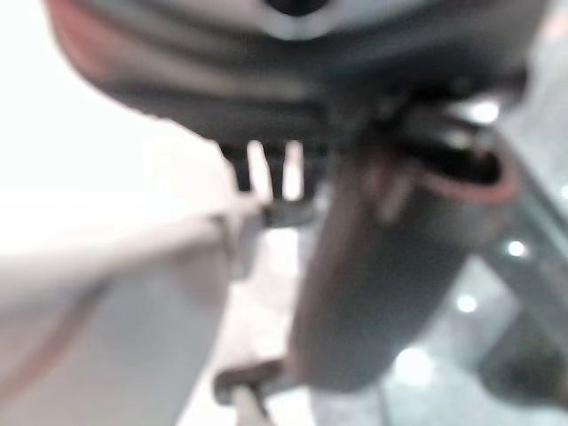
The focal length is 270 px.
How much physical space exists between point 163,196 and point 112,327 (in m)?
0.125

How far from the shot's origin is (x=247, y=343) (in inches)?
20.34

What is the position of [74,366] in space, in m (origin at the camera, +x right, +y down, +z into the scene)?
(-0.060, 0.038, 0.072)

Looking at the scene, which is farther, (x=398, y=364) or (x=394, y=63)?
(x=398, y=364)

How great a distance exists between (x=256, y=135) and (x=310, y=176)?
0.066 metres

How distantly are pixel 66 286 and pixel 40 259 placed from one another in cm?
6.2

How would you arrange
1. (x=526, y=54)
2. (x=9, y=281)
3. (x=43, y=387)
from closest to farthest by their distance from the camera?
(x=526, y=54) → (x=9, y=281) → (x=43, y=387)

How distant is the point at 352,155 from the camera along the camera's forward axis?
0.198 feet

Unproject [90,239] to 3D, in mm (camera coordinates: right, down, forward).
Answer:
(-69, 5, 90)

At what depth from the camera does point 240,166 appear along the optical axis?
0.134 meters

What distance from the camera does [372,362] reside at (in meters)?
0.078

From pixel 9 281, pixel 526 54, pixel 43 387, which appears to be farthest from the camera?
pixel 43 387

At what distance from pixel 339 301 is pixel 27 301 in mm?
80

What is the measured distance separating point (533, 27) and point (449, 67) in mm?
14

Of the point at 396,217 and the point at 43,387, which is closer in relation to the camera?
the point at 396,217

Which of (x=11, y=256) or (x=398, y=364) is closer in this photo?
(x=398, y=364)

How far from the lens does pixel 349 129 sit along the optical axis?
0.062 meters

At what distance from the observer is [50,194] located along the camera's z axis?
12.1 cm

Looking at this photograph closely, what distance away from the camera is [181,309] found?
9.1 centimetres

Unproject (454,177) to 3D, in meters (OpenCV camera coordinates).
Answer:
(0.031, -0.009, 0.053)

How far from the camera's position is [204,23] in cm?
4.6

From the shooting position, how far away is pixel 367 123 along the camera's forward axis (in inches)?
2.33
